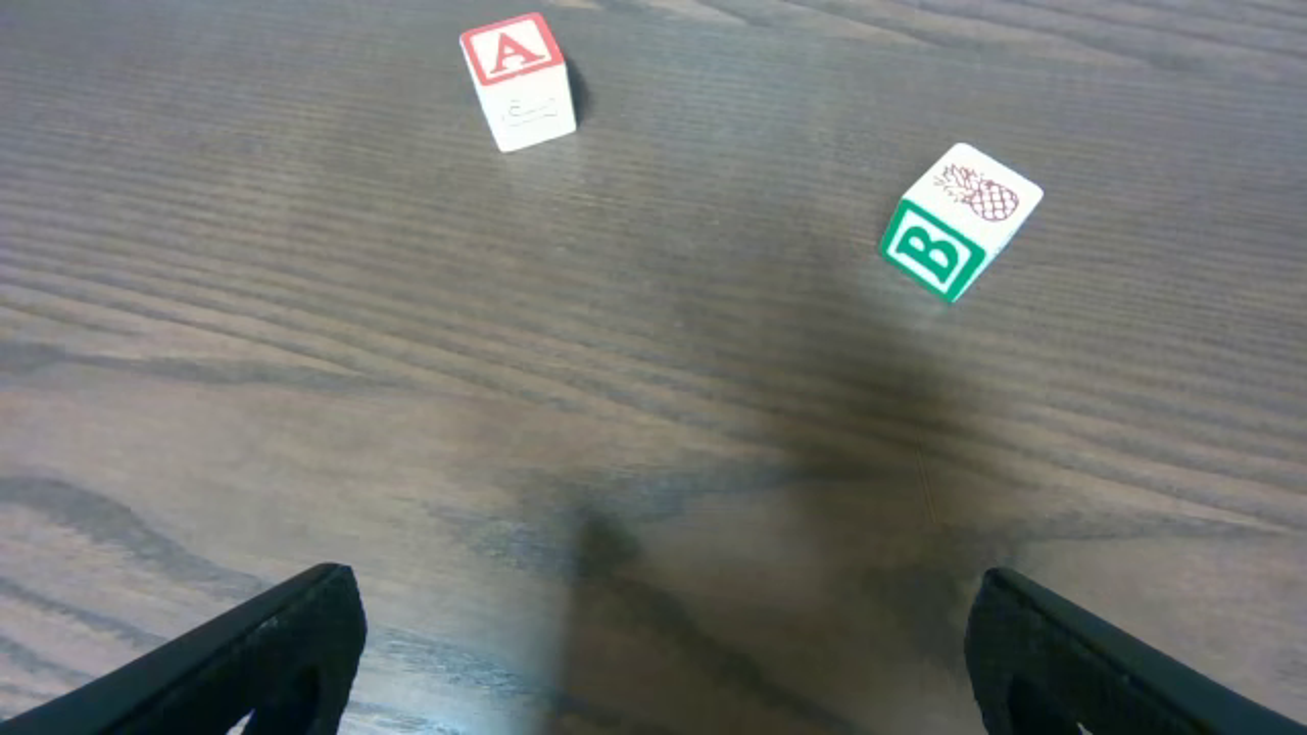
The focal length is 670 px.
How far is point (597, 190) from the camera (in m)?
0.237
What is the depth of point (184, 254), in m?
0.229
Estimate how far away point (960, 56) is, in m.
0.262
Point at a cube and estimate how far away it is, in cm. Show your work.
Pixel: (969, 203)
Edge pixels: (914, 185), (1000, 250)
Span in the image = sqrt((1000 - 914)^2 + (250 - 185)^2) = 108 px
Actual span ≈ 3.1 cm
Distance = focal length * actual span / span in the image = 670 * 3.1 / 108 = 19.2 cm
